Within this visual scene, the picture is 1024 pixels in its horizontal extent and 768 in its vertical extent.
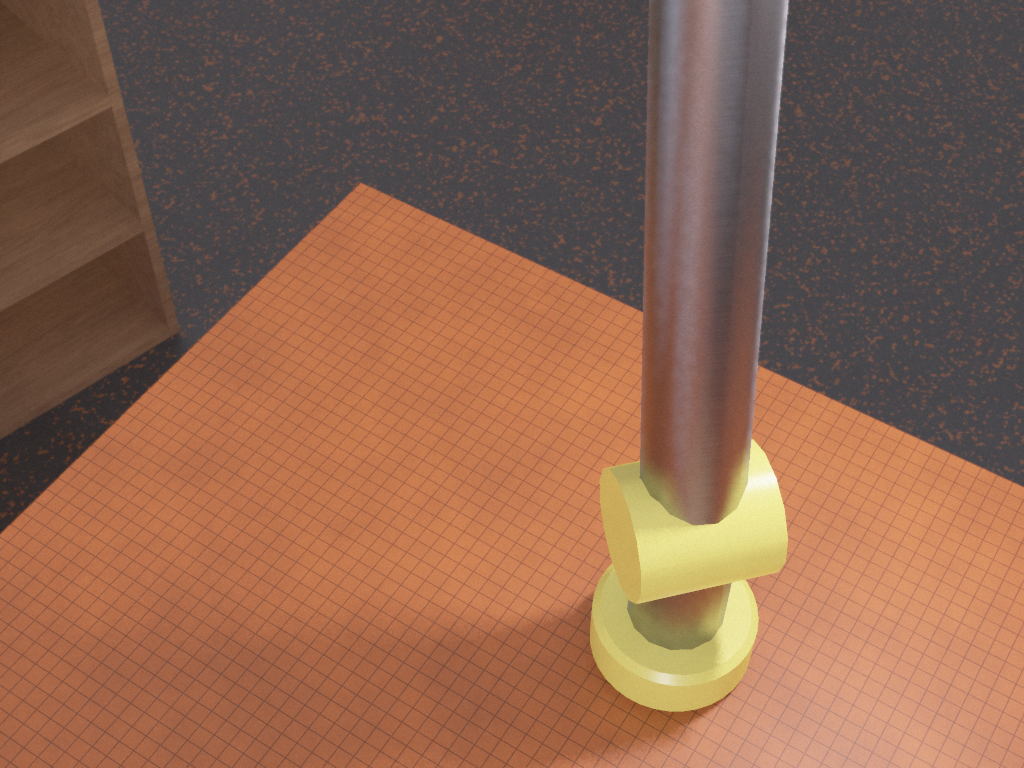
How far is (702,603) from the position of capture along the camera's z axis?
2.356 ft

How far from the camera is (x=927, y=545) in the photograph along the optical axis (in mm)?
833

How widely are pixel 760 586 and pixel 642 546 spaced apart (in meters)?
0.170

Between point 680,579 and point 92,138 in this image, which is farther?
point 92,138

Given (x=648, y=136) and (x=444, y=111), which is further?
(x=444, y=111)

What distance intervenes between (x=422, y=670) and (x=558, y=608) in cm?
8.1

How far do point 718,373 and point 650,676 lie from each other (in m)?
0.197

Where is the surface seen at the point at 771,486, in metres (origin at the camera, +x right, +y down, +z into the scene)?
(0.118, 0.047, 0.681)

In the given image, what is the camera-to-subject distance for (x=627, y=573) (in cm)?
69.9

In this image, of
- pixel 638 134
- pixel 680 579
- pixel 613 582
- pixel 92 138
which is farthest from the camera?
pixel 638 134

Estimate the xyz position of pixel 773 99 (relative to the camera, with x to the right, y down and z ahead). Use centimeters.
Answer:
(9.5, -10.4, 54.6)

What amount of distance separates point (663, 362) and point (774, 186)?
1490 millimetres

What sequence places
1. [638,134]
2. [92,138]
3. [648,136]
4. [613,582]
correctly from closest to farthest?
[648,136] < [613,582] < [92,138] < [638,134]

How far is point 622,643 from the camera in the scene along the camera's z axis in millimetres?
753

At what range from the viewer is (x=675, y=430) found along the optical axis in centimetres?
63.9

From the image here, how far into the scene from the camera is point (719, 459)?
64.8 cm

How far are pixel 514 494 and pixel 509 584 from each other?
60mm

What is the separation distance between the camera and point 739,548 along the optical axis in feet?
2.227

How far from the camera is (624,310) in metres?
0.945

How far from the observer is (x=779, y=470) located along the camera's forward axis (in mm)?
866

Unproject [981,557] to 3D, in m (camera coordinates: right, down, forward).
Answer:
(0.260, 0.096, 0.829)

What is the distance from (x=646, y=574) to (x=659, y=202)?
184mm

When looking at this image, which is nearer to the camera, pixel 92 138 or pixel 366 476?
pixel 366 476
